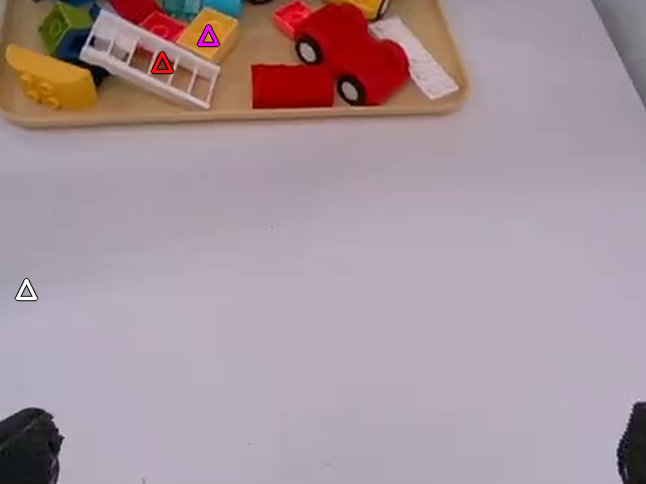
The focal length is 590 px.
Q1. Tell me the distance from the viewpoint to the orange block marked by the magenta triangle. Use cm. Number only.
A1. 47.1

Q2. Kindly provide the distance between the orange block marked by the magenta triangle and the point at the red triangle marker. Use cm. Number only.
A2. 4.5

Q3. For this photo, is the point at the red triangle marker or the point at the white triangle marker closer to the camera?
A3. point at the white triangle marker

